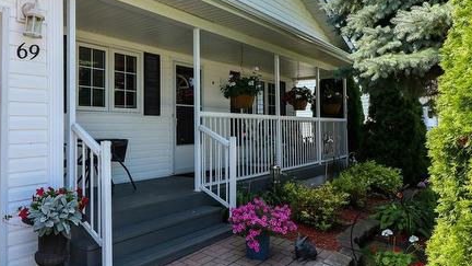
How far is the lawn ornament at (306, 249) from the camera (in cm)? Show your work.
Opposite edges: (306, 236), (306, 260)
Real size ~ 26.2 cm
Apparent size = 260 - 236 = 24 px
Focal length ~ 390 px
Depth = focal length * real size / apparent size = 390 * 26.2 / 24 = 425.8 cm
